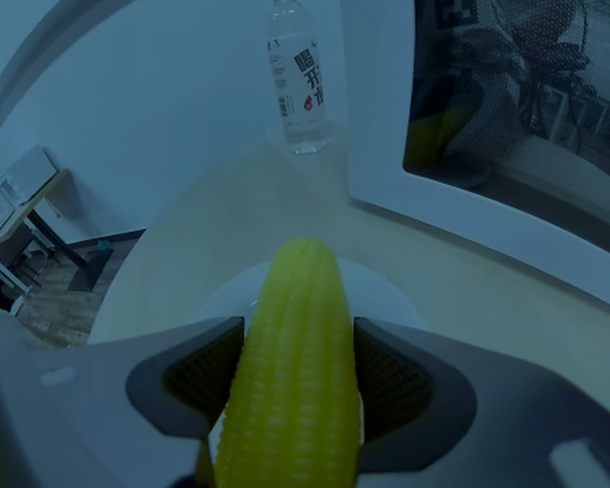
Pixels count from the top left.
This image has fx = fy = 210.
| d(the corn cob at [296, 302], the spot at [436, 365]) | 2.6 inches |
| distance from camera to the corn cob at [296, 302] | 4.0 inches |
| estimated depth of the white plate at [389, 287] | 5.2 inches |
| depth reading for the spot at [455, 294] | 5.0 inches |
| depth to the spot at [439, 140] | 4.2 inches |
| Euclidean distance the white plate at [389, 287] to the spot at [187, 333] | 4.7 inches |
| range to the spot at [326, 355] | 3.5 inches |
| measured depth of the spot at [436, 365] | 2.4 inches |
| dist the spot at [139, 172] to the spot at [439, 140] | 55.8 inches |
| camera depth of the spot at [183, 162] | 38.1 inches |
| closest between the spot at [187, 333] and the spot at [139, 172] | the spot at [187, 333] |
